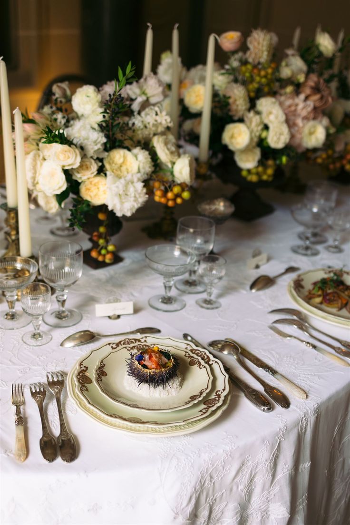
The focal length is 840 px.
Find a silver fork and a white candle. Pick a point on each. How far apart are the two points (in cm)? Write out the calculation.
Silver fork: at (64, 433), depth ≈ 135.1 cm
White candle: at (22, 188), depth ≈ 166.4 cm
Offset in the image plane ≈ 43.8 cm
Depth offset = 166.4 - 135.1 = 31.3 cm
Straight-line distance = √(offset in the image plane² + depth offset²) = √(43.8² + 31.3²) = 53.8 cm
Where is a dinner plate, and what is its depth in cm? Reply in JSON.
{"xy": [140, 415], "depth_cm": 137.8}
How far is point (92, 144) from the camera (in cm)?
172.8
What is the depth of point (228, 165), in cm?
220.8
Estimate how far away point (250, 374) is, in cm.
154.2
